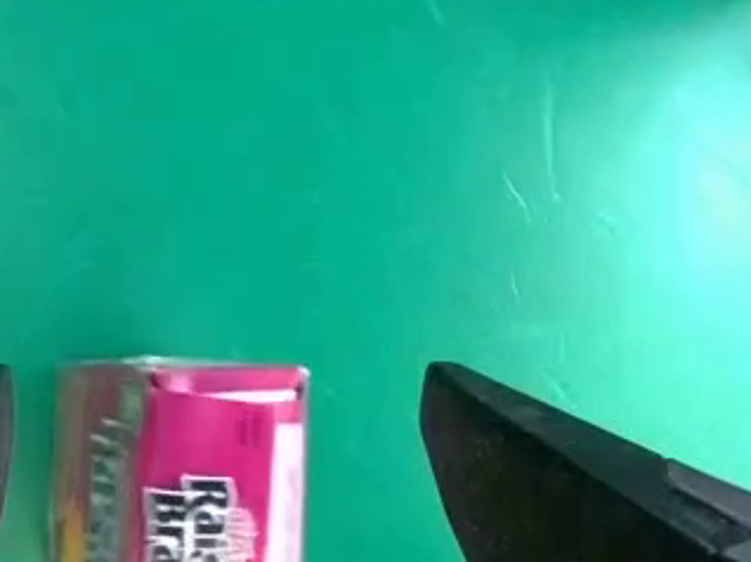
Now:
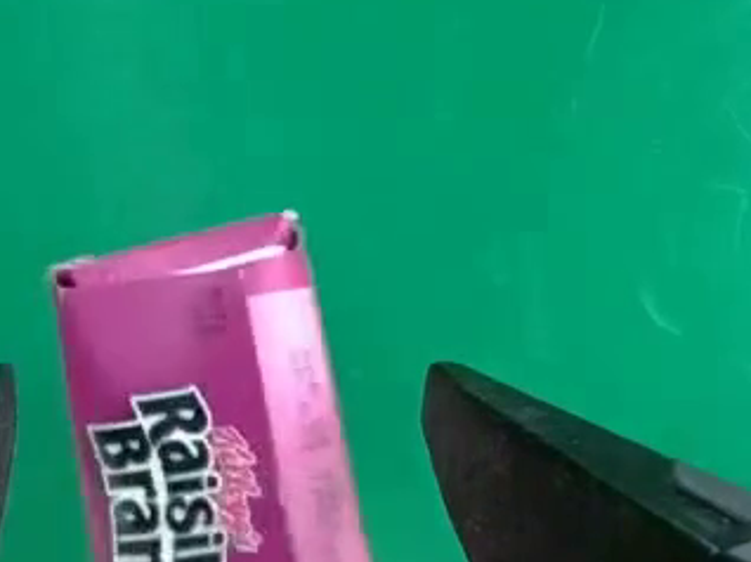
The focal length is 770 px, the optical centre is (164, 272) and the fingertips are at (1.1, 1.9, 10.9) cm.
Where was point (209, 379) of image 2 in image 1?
[239, 475]
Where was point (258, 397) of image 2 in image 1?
[266, 494]
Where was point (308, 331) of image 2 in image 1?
[299, 455]
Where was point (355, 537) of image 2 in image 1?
out of view
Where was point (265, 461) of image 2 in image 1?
[261, 536]
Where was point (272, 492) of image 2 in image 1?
[261, 557]
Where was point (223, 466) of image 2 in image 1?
[233, 534]
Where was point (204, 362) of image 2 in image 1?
[238, 463]
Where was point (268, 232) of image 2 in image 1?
[287, 379]
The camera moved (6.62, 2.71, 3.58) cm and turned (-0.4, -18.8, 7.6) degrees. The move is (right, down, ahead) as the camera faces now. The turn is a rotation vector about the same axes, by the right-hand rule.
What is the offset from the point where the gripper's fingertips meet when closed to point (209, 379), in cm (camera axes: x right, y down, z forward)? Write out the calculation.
Same point in image 1: (239, 475)
Lens distortion: small
With the camera's turn undone = (239, 475) rotated by (0.4, 18.8, -7.6) degrees = (541, 458)
Shift in x = 541 − 209 = 332 px
Pixels from centre = 541 − 164 = 377 px
Depth = (focal length × move right − pixels from centre × move ahead) ÷ shift = (770 × 6.62 − 377 × 3.58) ÷ 332 = (5097.4 − 1349.66) ÷ 332 = 3747.74 ÷ 332 = 11.3 cm
Right of the camera = (x − centre x) × depth ÷ focal length = (209 − 164) × 11.3 ÷ 770 = 0.7 cm
Down from the camera = (y − centre y) × depth ÷ focal length = (379 − 272) × 11.3 ÷ 770 = 1.6 cm
Offset = (right, down, depth) − fingertips = (0.7, 1.6, 11.3) − (1.1, 1.9, 10.9) = (-0.4, -0.3, 0.4) cm
Between the fingers? yes
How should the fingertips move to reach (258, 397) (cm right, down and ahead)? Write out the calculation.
Same point in image 1: (266, 494)
Lens distortion: small
With the camera's turn undone = (266, 494) rotated by (0.4, 18.8, -7.6) degrees = (577, 478)
Shift in x = 577 − 258 = 319 px
Pixels from centre = 577 − 164 = 413 px
Depth = (focal length × move right − pixels from centre × move ahead) ÷ shift = (770 × 6.62 − 413 × 3.58) ÷ 319 = (5097.4 − 1478.54) ÷ 319 = 3618.86 ÷ 319 = 11.3 cm
Right of the camera = (x − centre x) × depth ÷ focal length = (258 − 164) × 11.3 ÷ 770 = 1.4 cm
Down from the camera = (y − centre y) × depth ÷ focal length = (397 − 272) × 11.3 ÷ 770 = 1.8 cm
Offset = (right, down, depth) − fingertips = (1.4, 1.8, 11.3) − (1.1, 1.9, 10.9) = (0.3, -0.1, 0.4) cm
Between the fingers? yes
